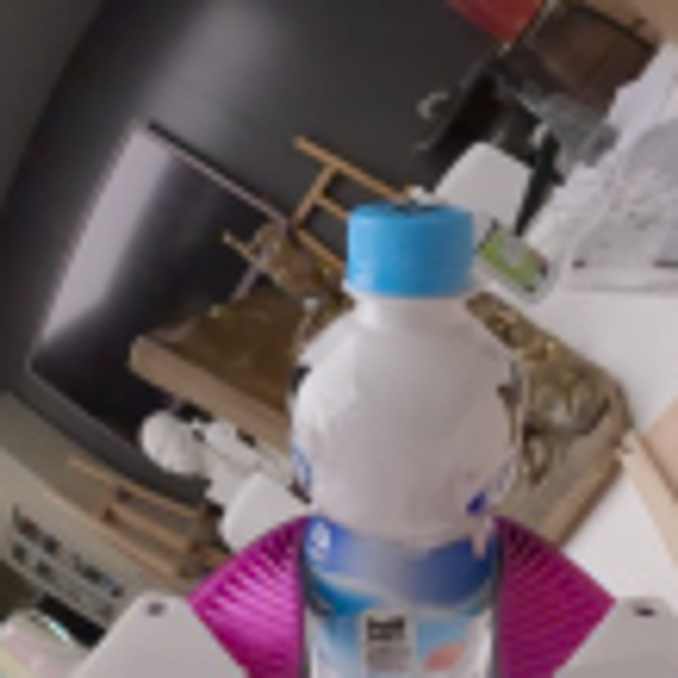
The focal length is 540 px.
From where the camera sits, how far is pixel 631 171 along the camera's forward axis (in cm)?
61.4

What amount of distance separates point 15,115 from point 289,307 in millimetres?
2263

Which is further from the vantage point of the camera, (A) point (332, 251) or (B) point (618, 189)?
(A) point (332, 251)

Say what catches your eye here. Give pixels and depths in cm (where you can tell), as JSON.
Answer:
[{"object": "water bottle", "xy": [401, 463]}, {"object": "white table", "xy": [650, 345], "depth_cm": 42.8}]

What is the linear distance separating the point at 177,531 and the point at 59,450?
848mm

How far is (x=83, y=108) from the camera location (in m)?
2.34

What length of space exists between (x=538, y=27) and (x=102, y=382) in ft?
8.56

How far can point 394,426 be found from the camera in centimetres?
9.8

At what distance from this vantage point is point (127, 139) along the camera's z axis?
229.6cm

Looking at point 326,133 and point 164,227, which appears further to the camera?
point 164,227

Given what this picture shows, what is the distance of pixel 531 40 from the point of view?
5.385 ft

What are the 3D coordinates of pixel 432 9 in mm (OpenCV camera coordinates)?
(366, -1428, 2021)

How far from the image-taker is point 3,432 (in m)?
2.60

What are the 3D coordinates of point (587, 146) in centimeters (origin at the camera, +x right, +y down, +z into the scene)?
(38.5, -30.4, 75.3)

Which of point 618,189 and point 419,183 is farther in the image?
point 419,183

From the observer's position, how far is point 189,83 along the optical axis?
88.65 inches

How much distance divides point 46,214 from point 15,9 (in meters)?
1.17

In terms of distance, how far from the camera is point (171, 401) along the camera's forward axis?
2681 millimetres
